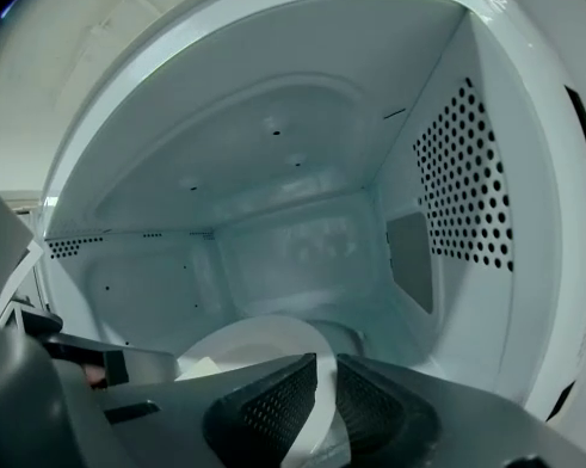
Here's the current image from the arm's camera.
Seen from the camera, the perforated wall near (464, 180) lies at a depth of 4.8 cm.
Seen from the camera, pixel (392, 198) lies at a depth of 15.1 cm.
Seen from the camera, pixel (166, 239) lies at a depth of 24.7 cm.
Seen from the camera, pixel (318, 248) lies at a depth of 28.4 cm.
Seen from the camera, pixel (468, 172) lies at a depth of 4.5 cm.
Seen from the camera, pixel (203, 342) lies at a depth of 15.3 cm.
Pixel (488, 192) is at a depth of 3.7 cm.
